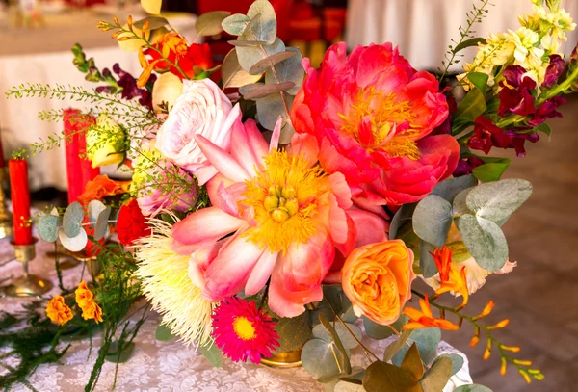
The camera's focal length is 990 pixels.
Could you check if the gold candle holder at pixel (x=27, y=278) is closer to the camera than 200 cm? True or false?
true
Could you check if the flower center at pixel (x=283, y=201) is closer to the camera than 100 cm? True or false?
true
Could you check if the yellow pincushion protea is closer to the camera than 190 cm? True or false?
true
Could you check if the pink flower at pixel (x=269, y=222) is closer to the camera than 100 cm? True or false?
true
